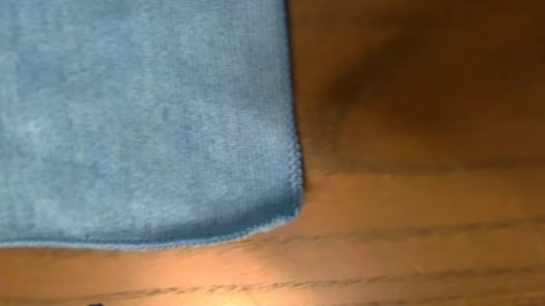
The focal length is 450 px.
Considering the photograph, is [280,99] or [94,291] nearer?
[280,99]

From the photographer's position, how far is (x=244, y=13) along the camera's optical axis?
0.17 m

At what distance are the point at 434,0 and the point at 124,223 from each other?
14.3cm

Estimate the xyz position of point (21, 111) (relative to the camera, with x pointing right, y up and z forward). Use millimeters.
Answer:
(-109, 18, 185)

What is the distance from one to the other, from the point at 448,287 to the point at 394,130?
60 mm

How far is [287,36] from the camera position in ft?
0.56

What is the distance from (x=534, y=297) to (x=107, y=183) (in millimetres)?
164

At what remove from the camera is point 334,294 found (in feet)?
0.57

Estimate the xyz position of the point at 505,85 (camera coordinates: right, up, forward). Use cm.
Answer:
(7.7, 2.2, 16.1)

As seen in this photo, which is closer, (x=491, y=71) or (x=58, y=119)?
(x=491, y=71)

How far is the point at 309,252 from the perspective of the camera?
6.85 inches

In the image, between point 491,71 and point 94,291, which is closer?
point 491,71

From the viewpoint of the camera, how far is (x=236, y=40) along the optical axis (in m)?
0.17

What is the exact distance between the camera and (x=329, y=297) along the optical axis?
6.86 inches

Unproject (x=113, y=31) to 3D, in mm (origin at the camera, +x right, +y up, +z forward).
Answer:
(-64, 49, 177)

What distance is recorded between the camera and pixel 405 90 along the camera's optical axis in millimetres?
166

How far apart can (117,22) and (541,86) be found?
15.3 centimetres

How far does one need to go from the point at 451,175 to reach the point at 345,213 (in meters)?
0.04

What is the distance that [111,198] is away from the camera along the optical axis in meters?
0.18

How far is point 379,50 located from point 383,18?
11 millimetres

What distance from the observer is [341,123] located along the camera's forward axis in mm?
169
